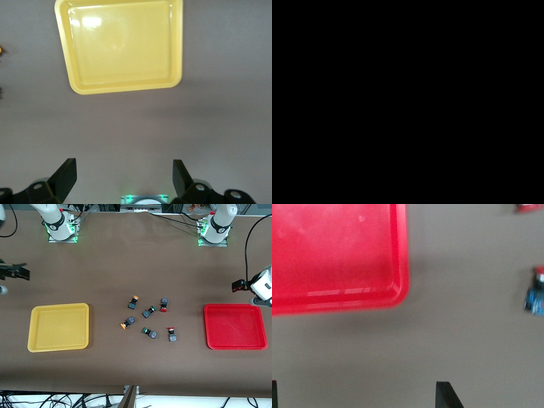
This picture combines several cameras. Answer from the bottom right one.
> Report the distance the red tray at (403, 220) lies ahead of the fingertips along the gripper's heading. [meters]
0.258 m along the approach axis.
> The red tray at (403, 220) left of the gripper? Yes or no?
No.
